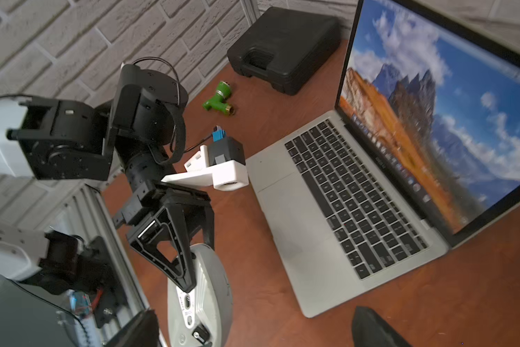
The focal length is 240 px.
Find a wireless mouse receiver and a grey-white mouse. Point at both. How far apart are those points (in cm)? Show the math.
Wireless mouse receiver: pixel (200, 335), depth ~ 20.7 cm
Grey-white mouse: pixel (213, 292), depth ~ 21.6 cm
Gap in the image plane ~ 3.3 cm
Depth gap = 21.6 - 20.7 = 0.9 cm
Total distance = sqrt(gap in the image plane**2 + depth gap**2) = sqrt(3.3**2 + 0.9**2) = 3.4 cm
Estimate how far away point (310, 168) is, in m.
0.435
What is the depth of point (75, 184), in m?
0.671
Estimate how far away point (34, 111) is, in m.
0.260
